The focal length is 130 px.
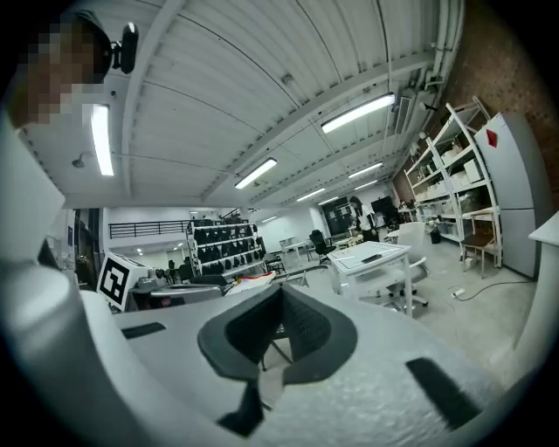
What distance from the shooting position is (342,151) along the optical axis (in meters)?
3.137

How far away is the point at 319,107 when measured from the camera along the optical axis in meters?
1.504

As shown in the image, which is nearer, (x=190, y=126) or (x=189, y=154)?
(x=190, y=126)

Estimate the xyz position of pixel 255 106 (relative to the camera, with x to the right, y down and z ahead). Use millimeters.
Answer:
(-352, -1589, 1493)

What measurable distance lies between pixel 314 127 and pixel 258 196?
117.76 inches

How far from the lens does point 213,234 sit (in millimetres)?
3114

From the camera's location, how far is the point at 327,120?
163.8 cm

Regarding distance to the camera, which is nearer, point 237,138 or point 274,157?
point 237,138

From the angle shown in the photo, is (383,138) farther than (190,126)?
Yes

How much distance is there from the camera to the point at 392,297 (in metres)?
1.246

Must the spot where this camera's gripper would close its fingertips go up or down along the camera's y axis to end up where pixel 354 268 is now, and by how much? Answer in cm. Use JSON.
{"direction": "down", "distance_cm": 31.4}

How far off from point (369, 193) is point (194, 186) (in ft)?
19.482

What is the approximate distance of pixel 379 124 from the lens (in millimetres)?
2193

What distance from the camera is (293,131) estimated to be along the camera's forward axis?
7.117ft

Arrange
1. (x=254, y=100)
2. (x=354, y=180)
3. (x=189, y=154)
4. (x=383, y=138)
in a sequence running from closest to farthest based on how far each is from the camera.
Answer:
(x=254, y=100), (x=189, y=154), (x=383, y=138), (x=354, y=180)

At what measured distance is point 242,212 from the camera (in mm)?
4499

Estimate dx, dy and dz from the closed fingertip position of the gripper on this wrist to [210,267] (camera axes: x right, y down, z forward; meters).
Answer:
(-1.653, 1.076, 2.671)

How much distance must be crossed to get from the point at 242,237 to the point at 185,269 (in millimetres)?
1861

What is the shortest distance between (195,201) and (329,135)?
389.0 centimetres

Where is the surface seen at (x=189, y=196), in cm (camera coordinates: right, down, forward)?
(-259.9, -65.2, 326.7)

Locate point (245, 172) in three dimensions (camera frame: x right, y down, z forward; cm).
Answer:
(-84.4, -115.6, 303.8)

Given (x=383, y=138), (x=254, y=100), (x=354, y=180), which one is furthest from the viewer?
(x=354, y=180)

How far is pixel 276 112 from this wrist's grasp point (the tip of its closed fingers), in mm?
2308

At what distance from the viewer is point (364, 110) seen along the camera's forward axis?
4.528 ft

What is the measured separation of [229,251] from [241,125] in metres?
2.943

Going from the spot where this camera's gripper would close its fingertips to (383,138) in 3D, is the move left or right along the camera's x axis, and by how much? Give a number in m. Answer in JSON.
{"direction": "right", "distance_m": 2.587}

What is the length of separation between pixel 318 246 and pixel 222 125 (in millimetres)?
3981
